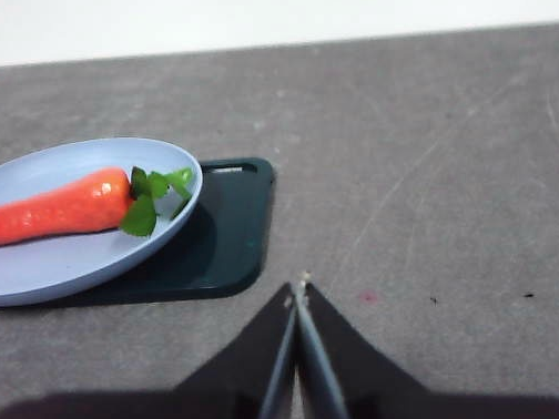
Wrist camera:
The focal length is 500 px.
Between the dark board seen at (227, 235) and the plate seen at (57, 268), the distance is eleven centimetres.
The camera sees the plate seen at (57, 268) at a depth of thirty-four centimetres.
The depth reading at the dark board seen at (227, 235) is thirty-six centimetres.
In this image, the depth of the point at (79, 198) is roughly thirty-five centimetres.
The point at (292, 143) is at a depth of forty-eight centimetres.
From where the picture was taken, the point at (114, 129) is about fifty-five centimetres away.
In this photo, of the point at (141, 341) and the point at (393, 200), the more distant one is the point at (393, 200).
